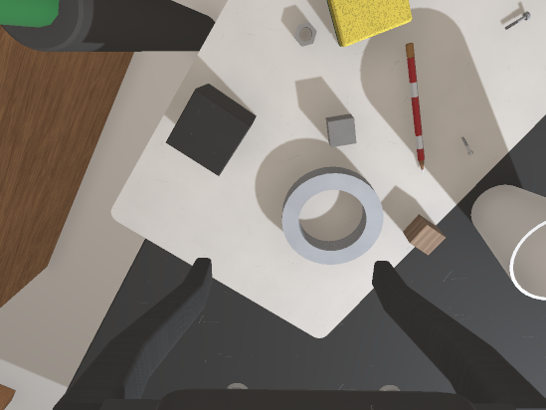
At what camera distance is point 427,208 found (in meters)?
0.425

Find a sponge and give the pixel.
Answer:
(365,2)

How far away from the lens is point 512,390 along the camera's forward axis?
0.095 meters

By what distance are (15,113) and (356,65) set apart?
0.619 metres

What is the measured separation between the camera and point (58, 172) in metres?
0.966

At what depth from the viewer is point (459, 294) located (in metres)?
0.469

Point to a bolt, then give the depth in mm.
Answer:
(466,145), 392 mm

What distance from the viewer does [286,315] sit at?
494 mm

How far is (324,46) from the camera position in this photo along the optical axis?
0.364 metres

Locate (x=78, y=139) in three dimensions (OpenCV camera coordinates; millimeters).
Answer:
(-515, -172, 974)

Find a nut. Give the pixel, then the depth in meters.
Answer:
(312, 34), 0.351 meters

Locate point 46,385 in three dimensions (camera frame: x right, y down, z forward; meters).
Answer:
(-0.953, 0.760, 1.536)

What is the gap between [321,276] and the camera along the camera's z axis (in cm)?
46.8

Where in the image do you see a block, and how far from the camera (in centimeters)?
(341, 130), 36.9 centimeters

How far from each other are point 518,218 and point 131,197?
0.408 m

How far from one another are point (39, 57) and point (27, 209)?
432 mm

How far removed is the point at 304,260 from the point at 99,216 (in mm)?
974

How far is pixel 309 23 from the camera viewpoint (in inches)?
13.69

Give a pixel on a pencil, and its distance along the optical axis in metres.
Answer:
[415,102], 0.374 metres

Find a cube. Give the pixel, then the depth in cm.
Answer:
(211, 128), 34.1 cm
